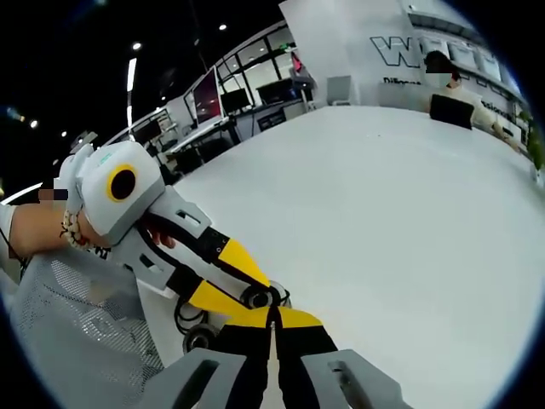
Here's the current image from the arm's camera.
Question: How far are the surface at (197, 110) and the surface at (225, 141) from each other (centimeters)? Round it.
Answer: The distance is about 163 centimeters.

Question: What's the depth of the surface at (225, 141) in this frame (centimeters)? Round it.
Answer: 230 centimeters, roughly.

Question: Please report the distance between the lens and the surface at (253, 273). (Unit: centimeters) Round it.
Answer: 14 centimeters.

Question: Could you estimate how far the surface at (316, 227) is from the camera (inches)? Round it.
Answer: Its depth is about 8 inches.

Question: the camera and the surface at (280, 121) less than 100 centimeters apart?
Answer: no

